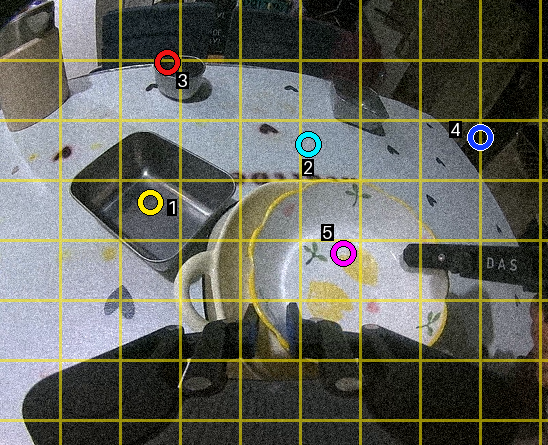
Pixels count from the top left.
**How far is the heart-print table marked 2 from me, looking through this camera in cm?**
32.8

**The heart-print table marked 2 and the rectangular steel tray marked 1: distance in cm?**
21.9

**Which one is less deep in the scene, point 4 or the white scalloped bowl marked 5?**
white scalloped bowl marked 5

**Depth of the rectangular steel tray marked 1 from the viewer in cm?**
22.3

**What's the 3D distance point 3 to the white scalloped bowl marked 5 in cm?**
39.9

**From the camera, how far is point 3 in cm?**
30.9

